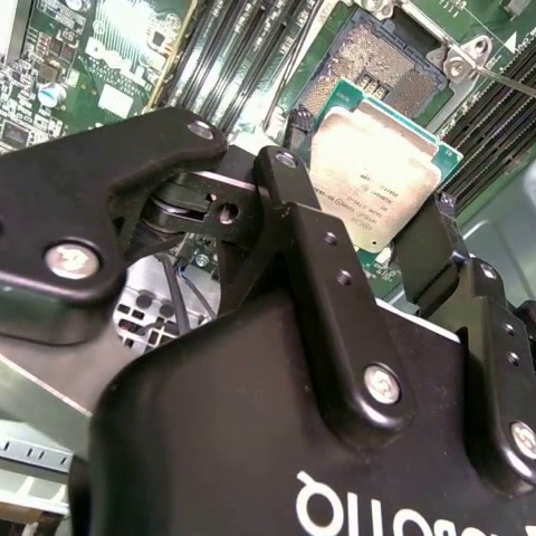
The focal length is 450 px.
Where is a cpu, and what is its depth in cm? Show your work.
Location: (376, 166)
Edge pixels: (313, 137), (420, 207)
Size in the image = sqrt((420 - 313)^2 + (207 - 137)^2) = 128 px
Actual size ≈ 4.3 cm
Depth = focal length * actual size / size in the image = 450 * 4.3 / 128 = 15.1 cm
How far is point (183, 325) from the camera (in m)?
0.235
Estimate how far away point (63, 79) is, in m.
0.198
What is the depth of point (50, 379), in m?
0.059
